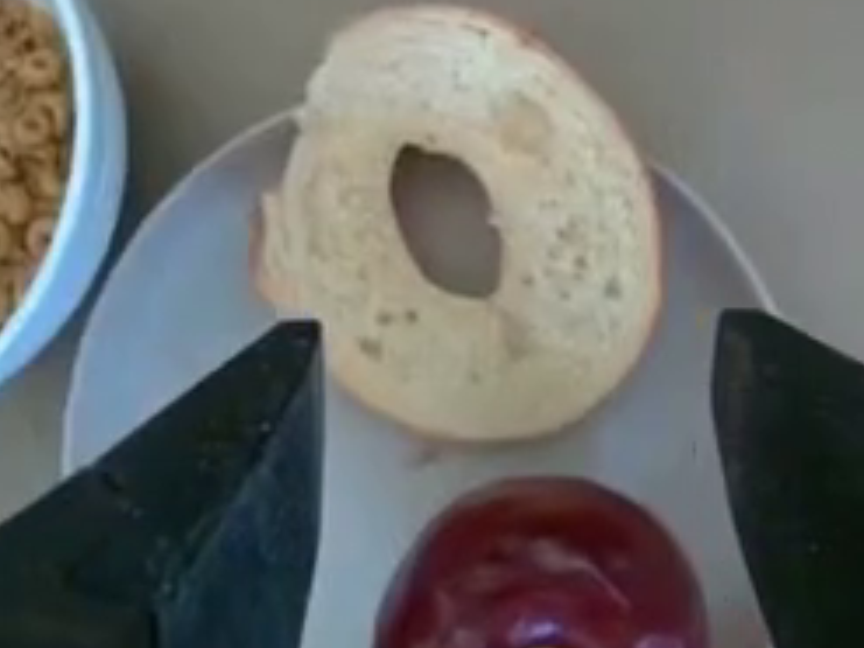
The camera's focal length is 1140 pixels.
Give the depth of the white plate relative to the camera.
About 30.1 centimetres from the camera.
To grasp the bagel, what opening width is needed?
9.5 centimetres or so.
Seen from the camera, which is farther off, the bagel or the red apple?
The bagel.
